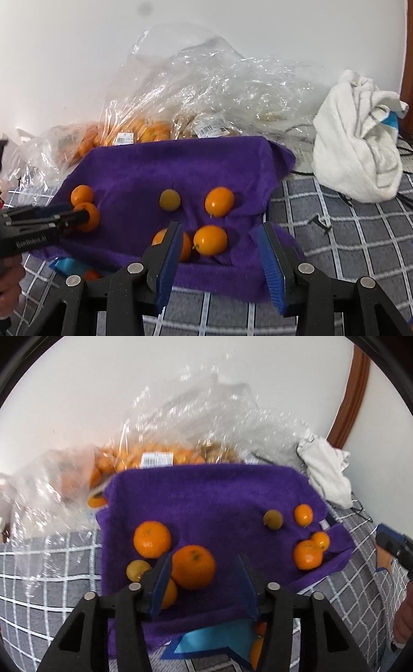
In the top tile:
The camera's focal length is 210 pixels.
Measured from the camera, the bags seen at x=202, y=90 are 38.2 cm away.
Given the towel seen at x=182, y=163 and the crumpled cloth seen at x=357, y=149, the farther one from the lens is the towel.
The camera is separated from the grey blanket seen at x=372, y=231 by 18.0 cm.
The camera depth at point x=341, y=135 is 21.5 cm.
